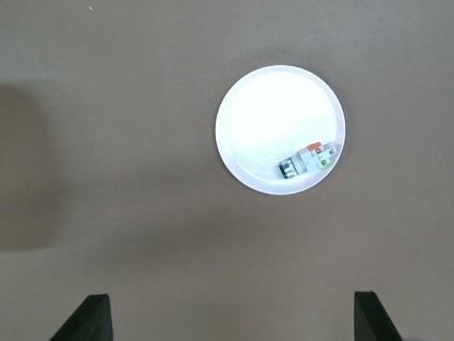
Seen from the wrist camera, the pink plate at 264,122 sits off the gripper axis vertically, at 4.9 centimetres up.
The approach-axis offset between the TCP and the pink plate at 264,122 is 44.4 centimetres.
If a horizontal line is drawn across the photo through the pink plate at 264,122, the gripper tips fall below it.
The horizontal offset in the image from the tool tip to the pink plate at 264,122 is 2.1 centimetres to the right.
